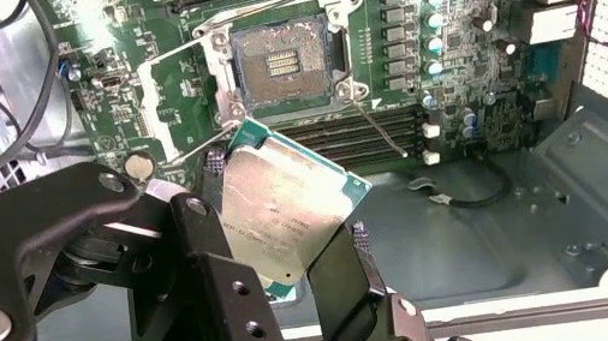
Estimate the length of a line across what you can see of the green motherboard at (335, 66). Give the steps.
True size ~ 30.2 cm
Edge pixels: (71, 66), (555, 66)
Size in the image = 555 - 71 = 484 px
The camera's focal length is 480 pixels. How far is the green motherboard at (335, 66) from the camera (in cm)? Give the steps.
Depth = focal length * true size / size in the image = 480 * 30.2 / 484 = 30.0 cm
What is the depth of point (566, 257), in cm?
24.1
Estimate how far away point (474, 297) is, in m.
0.23
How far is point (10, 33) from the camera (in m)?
0.31
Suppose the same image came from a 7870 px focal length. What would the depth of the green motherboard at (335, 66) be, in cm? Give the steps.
Depth = focal length * true size / size in the image = 7870 * 30.2 / 484 = 491.1 cm
